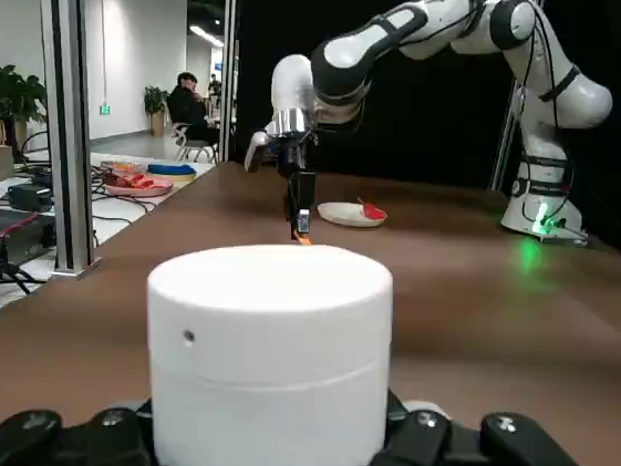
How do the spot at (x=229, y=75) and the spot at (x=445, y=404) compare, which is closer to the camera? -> The spot at (x=445, y=404)
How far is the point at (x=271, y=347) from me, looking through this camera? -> 8 cm
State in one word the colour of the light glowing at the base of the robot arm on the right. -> Green
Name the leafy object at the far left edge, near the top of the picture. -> A potted plant
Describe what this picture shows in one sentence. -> A white and black robot arm reaches down over a brown table, with a white cylinder in the foreground and a person sitting in the background.
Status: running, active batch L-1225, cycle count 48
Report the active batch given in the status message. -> L-1225
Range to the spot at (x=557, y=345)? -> 60 cm
